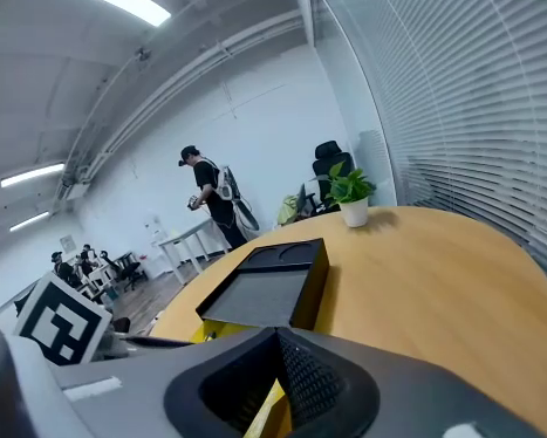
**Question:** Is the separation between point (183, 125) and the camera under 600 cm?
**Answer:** Yes.

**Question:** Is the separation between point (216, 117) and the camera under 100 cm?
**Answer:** No.

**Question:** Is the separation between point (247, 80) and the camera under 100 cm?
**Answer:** No.

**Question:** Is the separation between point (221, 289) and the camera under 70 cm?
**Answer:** Yes.

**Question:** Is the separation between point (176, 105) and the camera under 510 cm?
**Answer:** Yes.

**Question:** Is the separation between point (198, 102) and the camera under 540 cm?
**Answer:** Yes.

